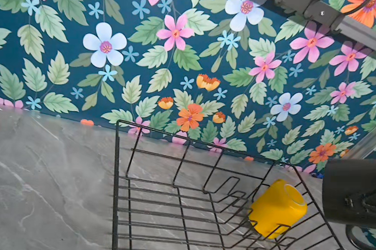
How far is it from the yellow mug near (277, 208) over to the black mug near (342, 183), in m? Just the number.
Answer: 0.214
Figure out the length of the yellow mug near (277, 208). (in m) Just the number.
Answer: 0.118
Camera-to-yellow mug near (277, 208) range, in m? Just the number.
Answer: 0.516
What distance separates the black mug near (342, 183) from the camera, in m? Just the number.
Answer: 0.314
